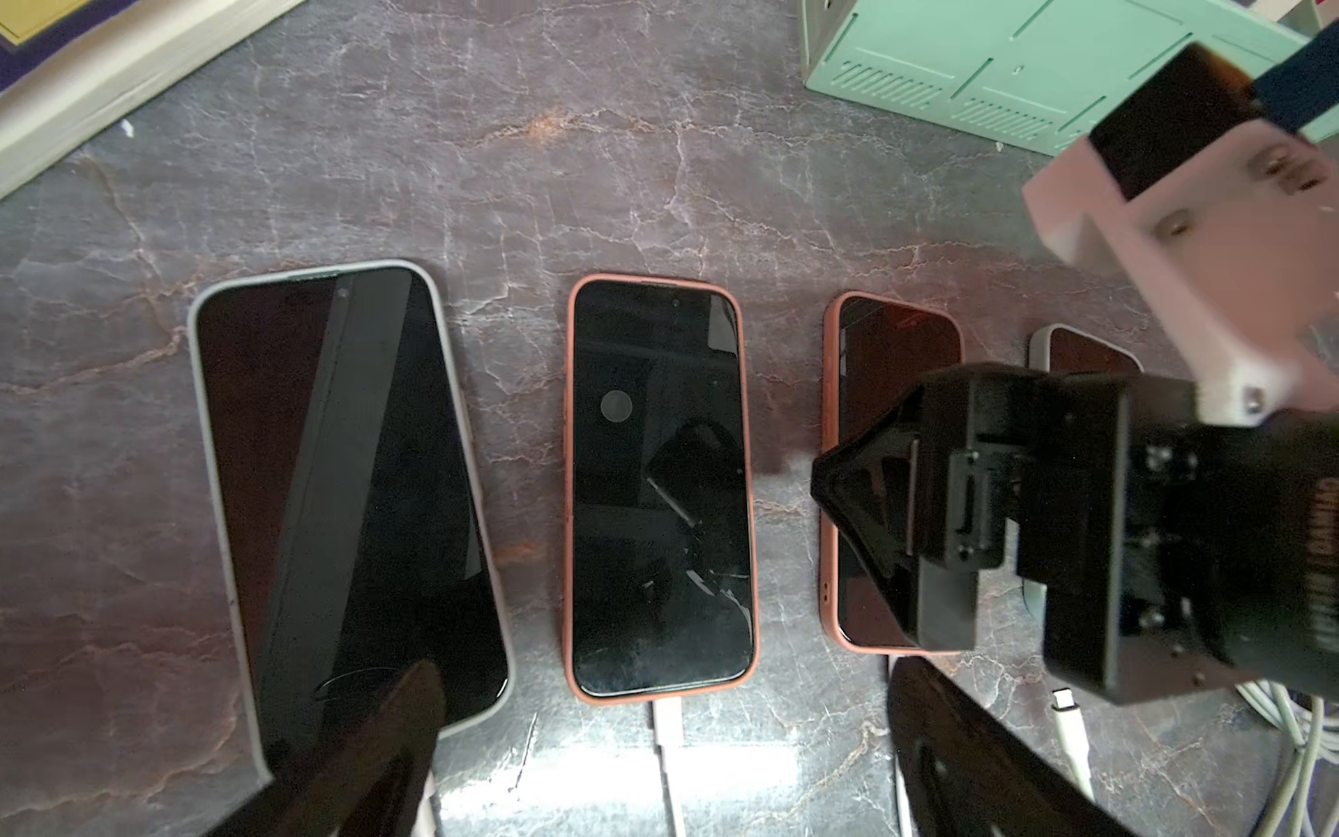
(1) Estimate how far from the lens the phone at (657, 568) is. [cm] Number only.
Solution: 17.7
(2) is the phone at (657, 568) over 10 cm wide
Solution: Nope
